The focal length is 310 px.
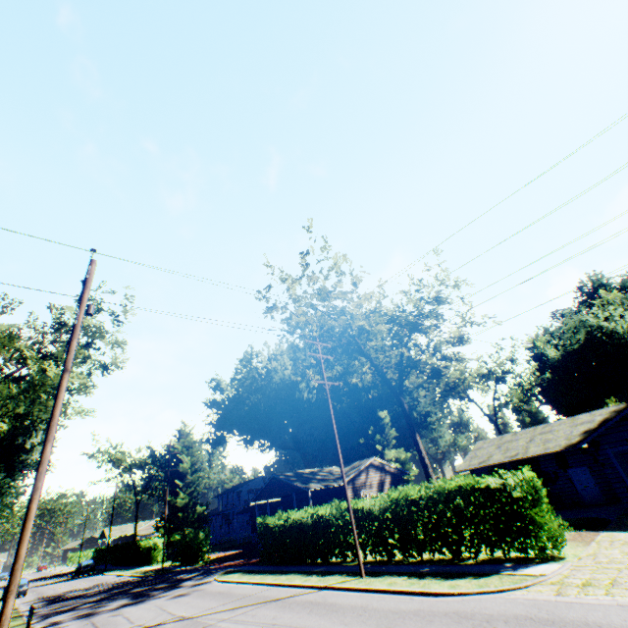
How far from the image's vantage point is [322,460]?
201ft

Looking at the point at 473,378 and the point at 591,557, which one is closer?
the point at 591,557

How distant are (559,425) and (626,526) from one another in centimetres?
1367

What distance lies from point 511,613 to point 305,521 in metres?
14.5

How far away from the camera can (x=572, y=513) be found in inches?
759

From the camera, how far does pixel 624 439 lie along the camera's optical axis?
17047 millimetres

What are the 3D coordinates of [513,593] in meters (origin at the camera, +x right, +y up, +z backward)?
(5.78, -8.08, -9.09)

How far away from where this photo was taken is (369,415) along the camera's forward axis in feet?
196

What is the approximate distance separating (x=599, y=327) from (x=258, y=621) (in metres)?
53.9

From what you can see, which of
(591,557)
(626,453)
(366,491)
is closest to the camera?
(591,557)

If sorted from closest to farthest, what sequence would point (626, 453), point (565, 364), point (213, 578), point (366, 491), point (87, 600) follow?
point (626, 453)
point (213, 578)
point (87, 600)
point (366, 491)
point (565, 364)

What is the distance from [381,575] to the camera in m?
13.4

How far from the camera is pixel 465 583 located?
34.2 ft

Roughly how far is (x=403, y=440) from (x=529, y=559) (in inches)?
2227

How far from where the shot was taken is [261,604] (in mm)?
12992

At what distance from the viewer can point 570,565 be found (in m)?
10.4

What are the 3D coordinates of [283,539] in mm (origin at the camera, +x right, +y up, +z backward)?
(-2121, -15453, -21547)

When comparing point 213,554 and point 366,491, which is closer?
point 366,491

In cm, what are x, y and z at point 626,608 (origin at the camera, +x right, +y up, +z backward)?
(698, -659, -702)

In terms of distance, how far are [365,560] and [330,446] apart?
1832 inches

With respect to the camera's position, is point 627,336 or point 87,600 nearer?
point 87,600

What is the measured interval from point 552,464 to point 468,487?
47.0 ft

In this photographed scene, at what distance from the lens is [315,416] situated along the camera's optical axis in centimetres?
5497
